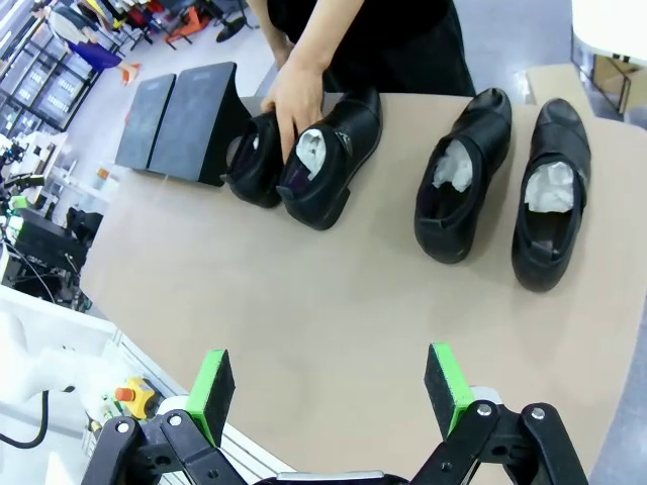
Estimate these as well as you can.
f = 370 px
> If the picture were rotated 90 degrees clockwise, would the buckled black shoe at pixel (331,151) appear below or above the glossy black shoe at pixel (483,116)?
above
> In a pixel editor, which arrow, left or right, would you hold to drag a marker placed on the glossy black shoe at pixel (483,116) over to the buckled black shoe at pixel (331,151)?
left
